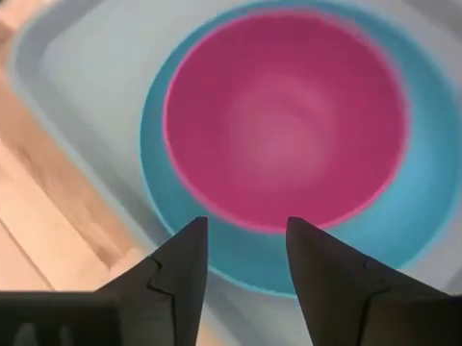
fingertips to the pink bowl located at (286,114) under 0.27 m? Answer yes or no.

yes

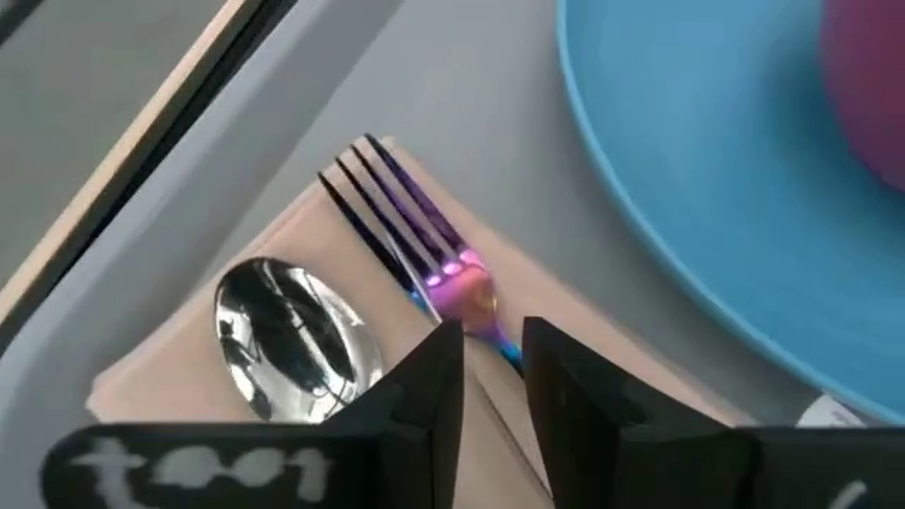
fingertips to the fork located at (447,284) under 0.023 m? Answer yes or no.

no

